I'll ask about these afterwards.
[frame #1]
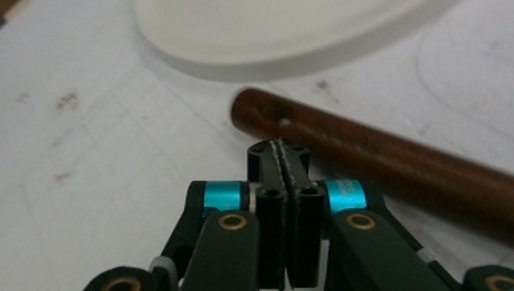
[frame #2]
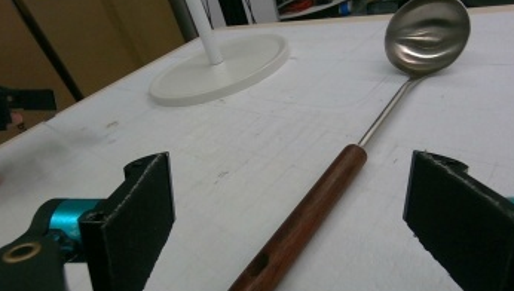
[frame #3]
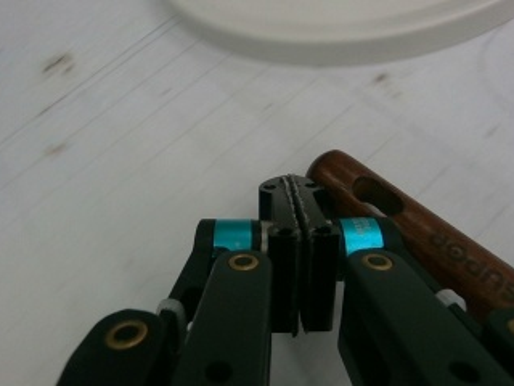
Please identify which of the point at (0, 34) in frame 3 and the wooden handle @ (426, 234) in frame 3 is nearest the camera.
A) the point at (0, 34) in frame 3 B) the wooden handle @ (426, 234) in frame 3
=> B) the wooden handle @ (426, 234) in frame 3
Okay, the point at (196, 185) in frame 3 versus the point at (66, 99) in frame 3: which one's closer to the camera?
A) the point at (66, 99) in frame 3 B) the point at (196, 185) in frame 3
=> B) the point at (196, 185) in frame 3
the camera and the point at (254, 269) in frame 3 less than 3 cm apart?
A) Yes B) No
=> B) No
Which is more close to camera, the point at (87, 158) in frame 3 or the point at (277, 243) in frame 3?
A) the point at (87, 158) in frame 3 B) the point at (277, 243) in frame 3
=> B) the point at (277, 243) in frame 3
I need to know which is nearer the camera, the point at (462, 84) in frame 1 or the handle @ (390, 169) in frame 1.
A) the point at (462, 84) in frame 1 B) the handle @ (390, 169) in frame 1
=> B) the handle @ (390, 169) in frame 1
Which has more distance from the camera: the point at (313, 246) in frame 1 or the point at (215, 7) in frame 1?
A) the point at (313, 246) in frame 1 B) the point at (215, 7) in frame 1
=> B) the point at (215, 7) in frame 1
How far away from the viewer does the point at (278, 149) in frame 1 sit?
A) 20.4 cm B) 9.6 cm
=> B) 9.6 cm
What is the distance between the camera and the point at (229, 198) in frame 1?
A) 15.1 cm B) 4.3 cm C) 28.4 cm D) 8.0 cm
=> D) 8.0 cm
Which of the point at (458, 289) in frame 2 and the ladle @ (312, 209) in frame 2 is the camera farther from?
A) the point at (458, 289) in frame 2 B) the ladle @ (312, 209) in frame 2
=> B) the ladle @ (312, 209) in frame 2
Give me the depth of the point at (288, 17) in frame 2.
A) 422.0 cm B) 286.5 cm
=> B) 286.5 cm
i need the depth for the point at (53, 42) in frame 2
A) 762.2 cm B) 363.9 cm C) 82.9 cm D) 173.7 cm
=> D) 173.7 cm
